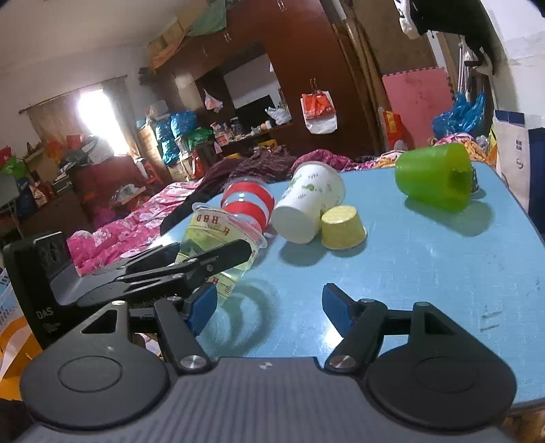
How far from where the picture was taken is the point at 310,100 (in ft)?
7.365

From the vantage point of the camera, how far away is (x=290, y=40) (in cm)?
201.7

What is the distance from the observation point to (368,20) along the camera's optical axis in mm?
1875

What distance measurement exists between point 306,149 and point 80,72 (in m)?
3.546

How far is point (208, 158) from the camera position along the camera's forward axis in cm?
313.1

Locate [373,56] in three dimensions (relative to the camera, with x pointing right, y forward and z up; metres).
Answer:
(1.116, 2.079, 1.829)

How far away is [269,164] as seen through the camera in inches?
55.53

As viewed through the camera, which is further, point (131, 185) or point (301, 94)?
point (131, 185)

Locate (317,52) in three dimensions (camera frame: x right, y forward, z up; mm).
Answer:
(460, 1975, 1668)

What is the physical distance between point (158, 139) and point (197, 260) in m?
3.666

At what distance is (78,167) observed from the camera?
7.823 feet

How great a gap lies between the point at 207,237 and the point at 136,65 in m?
4.641

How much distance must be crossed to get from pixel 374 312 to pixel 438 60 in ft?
9.811

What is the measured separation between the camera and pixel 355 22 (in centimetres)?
192.3

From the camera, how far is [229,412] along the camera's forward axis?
0.133 ft

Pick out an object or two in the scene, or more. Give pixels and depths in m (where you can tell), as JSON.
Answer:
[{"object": "white paper cup", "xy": [307, 204], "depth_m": 0.251}, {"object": "table", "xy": [426, 266], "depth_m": 0.177}, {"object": "small yellow cup", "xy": [342, 227], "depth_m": 0.235}, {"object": "green cup", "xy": [433, 177], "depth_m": 0.217}, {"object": "red-striped clear cup", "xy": [249, 201]}]

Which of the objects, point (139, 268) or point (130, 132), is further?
point (130, 132)

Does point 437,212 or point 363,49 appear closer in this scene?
point 437,212
